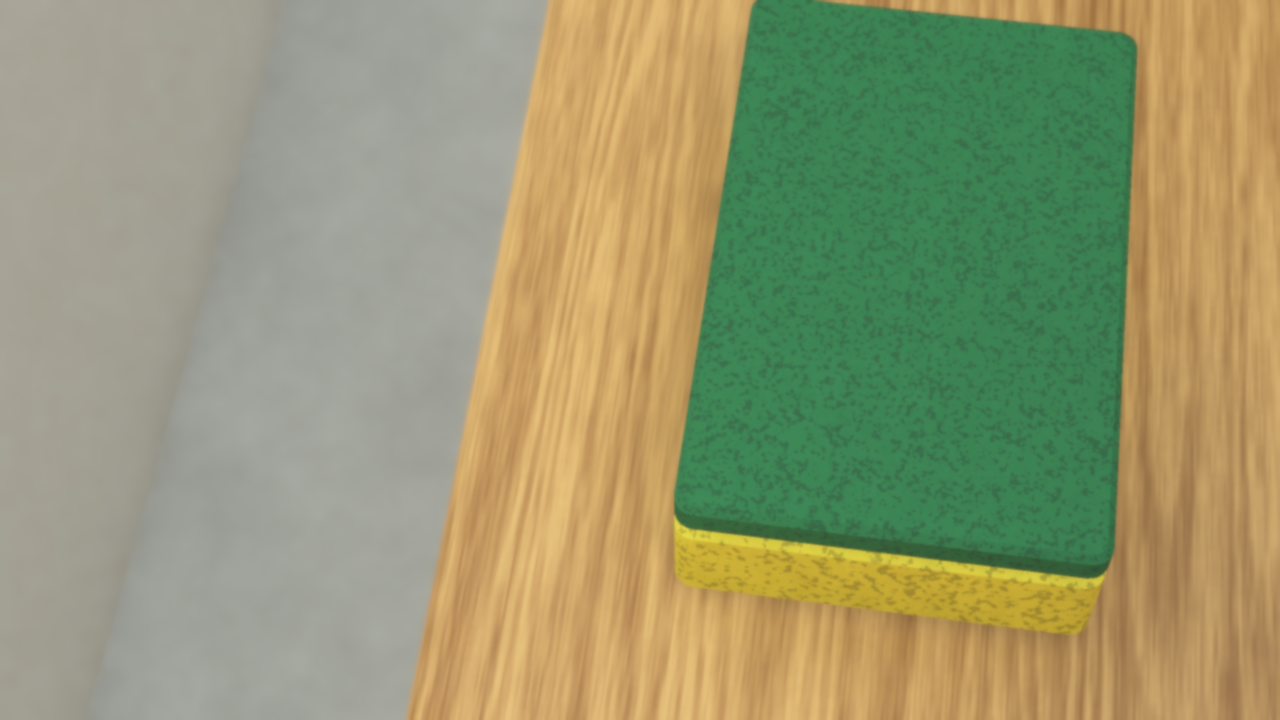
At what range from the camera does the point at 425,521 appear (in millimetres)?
1166

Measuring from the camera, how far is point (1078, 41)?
327 mm

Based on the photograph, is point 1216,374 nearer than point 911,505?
No

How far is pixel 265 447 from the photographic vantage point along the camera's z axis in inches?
46.85

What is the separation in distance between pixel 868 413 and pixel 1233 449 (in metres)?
0.060

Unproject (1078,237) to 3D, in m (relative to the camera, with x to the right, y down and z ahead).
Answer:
(0.060, -0.017, 0.310)

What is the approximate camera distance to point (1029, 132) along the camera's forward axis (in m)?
0.319

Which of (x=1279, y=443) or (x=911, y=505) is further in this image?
(x=1279, y=443)

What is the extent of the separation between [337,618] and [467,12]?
0.395m

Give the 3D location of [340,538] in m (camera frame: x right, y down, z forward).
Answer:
(-0.154, 0.092, 1.162)

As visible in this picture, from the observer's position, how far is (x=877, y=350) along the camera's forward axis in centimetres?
30.1

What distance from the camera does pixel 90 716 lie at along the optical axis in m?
1.114

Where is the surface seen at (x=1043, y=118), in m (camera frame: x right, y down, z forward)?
(0.057, -0.034, 0.320)

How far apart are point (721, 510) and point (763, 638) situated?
2.6 centimetres

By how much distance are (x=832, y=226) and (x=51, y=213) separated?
0.737 m

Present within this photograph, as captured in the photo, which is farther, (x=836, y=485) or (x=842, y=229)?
(x=842, y=229)

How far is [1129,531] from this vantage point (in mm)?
314

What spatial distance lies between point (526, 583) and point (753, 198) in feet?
0.203

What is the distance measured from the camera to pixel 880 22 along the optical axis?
0.330 metres

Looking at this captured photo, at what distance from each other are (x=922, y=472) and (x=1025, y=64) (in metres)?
0.069

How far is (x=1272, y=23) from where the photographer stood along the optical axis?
0.359 metres
